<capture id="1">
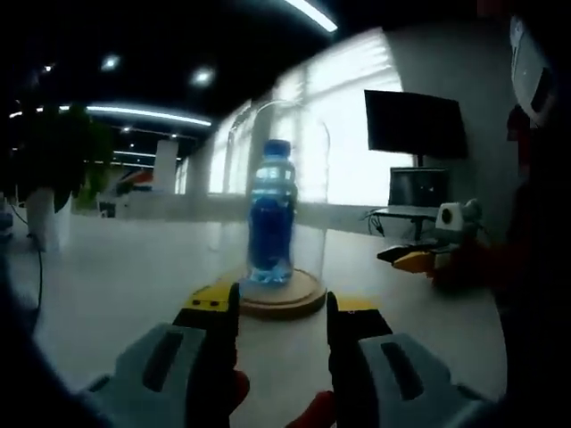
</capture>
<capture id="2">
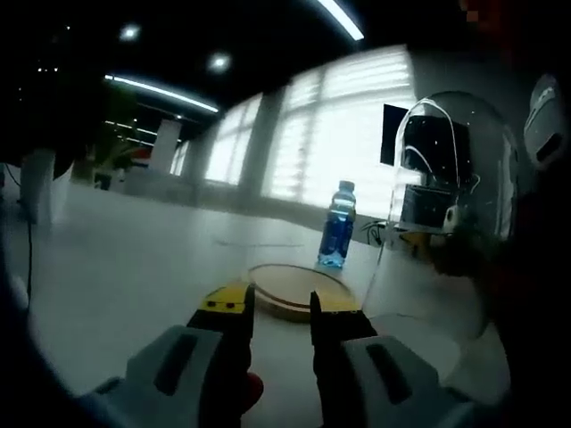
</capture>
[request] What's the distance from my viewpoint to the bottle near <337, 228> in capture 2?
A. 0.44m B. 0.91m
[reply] A
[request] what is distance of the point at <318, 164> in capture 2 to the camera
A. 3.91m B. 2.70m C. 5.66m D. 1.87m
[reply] D
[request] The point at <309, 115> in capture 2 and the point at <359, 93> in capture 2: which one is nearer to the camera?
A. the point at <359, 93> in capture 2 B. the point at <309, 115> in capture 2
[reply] A
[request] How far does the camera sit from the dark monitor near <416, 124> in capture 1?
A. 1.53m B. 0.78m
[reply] B
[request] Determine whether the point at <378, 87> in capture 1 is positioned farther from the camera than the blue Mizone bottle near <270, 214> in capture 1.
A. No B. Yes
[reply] B
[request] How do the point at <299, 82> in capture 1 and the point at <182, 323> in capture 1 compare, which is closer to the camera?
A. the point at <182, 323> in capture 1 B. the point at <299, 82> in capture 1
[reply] A
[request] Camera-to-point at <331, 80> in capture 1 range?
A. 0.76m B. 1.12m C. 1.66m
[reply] C
